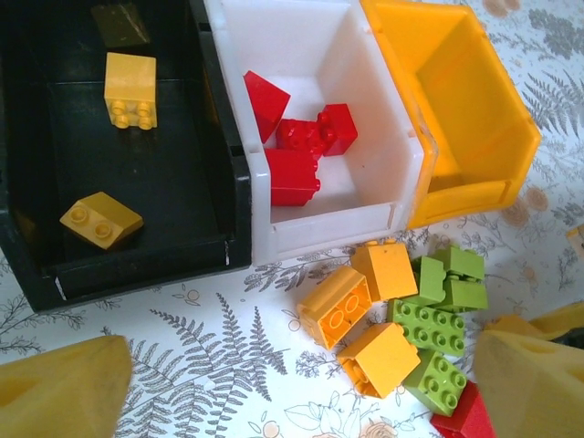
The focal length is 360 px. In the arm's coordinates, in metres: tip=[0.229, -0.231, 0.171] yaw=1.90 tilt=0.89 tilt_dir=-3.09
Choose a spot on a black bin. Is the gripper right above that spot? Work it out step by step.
Black bin: at (137, 274)
Where the gripper would land: (224, 360)
Error right in the picture ≈ -0.057 m
Error up in the picture ≈ 0.045 m
Picture right, in the arm's axes = (cos(yaw), sin(yaw)) = (cos(1.90), sin(1.90)) = (-0.323, 0.946)
Picture up, in the arm's axes = (-sin(yaw), cos(yaw)) = (-0.946, -0.323)
Move = error right × picture right + error up × picture up = -0.057 × (-0.323, 0.946) + 0.045 × (-0.946, -0.323) = (-0.024, -0.068) m
Goal = tip + move = (0.229, -0.231) + (-0.024, -0.068) = (0.205, -0.299) m
Length of the move = √((-0.024)² + (-0.068)²) = 0.072 m
Lined up (within 0.02 m)? 0.072 ≥ 0.02, so no
